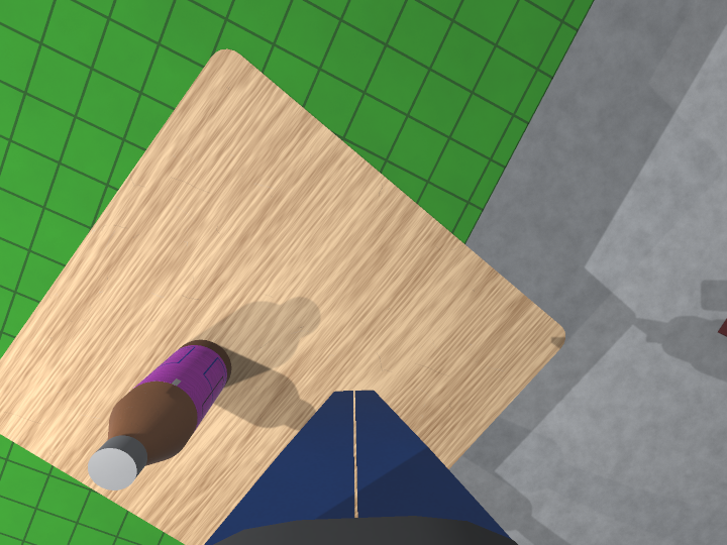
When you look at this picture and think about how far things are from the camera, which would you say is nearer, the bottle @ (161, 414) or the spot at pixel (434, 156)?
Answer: The bottle @ (161, 414).
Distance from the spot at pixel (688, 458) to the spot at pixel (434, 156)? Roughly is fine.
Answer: Approximately 1.72 m.
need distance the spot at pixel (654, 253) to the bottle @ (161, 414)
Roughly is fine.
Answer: Approximately 1.47 m.
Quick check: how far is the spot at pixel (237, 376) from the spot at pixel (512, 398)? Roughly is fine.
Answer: Approximately 0.29 m.
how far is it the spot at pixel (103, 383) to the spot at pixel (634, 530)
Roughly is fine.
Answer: Approximately 1.88 m.
